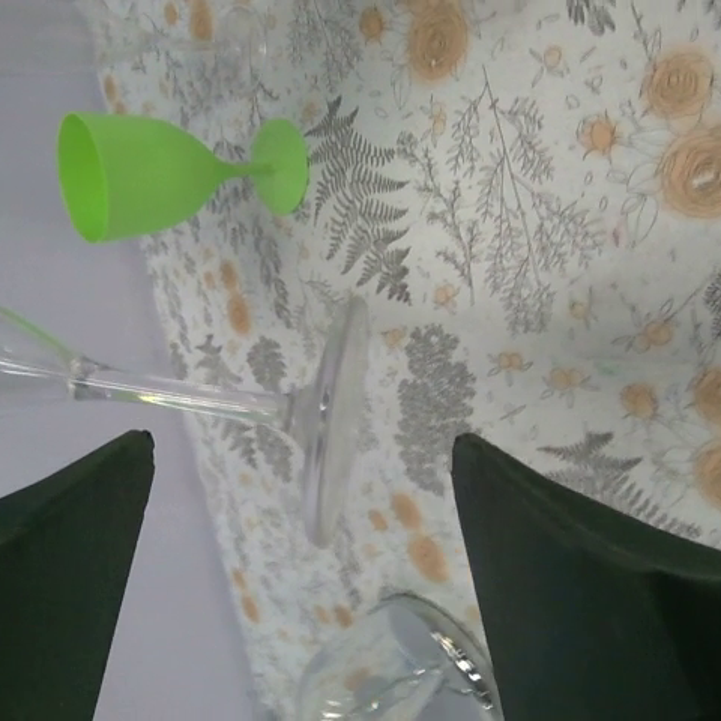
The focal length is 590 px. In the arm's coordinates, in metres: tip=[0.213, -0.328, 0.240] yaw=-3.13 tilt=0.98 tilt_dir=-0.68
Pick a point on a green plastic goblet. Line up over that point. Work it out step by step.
Green plastic goblet: at (135, 173)
Spot straight below the gripper: (650, 312)
Gap right in the image: about -0.258 m
Gap up in the image: about 0.065 m
Image right, in the arm's axes = (cos(yaw), sin(yaw)) = (cos(-3.13), sin(-3.13)) = (-1.000, -0.012)
Image up, in the arm's axes = (-sin(yaw), cos(yaw)) = (0.012, -1.000)
Move = gap right * image right + gap up * image up = -0.258 * (-1.000, -0.012) + 0.065 * (0.012, -1.000) = (0.259, -0.062) m
New position = tip + move = (0.213, -0.328) + (0.259, -0.062) = (0.472, -0.390) m
Length of the move = sqrt(0.259^2 + (-0.062)^2) = 0.266 m
Lined up before the move (within 0.02 m)? 0.266 >= 0.02, so no
